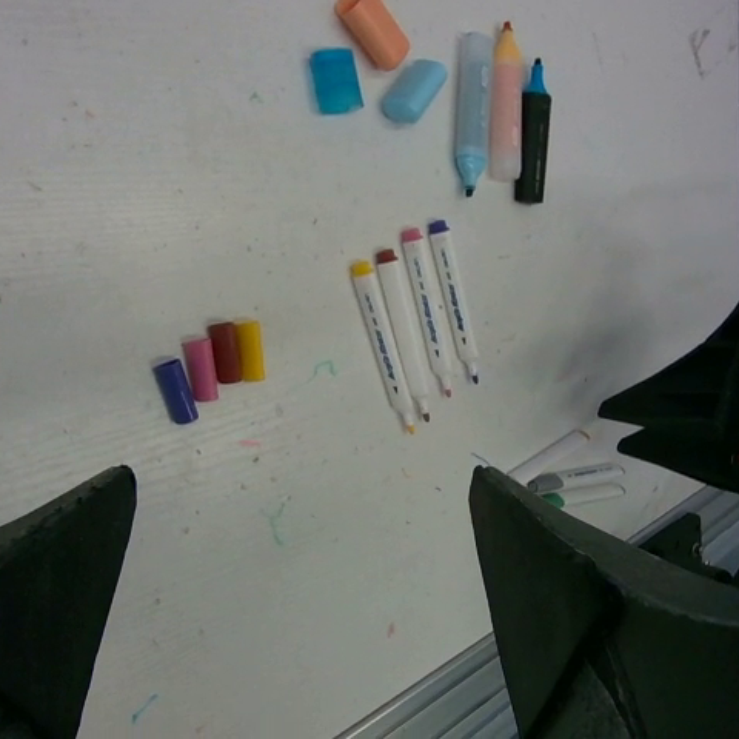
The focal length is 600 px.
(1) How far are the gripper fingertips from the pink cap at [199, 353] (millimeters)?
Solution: 159
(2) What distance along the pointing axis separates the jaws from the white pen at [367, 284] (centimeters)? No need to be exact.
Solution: 19
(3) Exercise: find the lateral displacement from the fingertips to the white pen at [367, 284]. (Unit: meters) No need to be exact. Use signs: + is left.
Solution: -0.02
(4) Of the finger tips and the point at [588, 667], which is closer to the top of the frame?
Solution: the finger tips
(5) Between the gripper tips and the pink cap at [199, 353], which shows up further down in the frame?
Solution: the gripper tips
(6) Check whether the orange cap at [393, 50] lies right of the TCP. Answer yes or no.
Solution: yes
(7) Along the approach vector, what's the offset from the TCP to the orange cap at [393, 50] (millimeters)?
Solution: 277
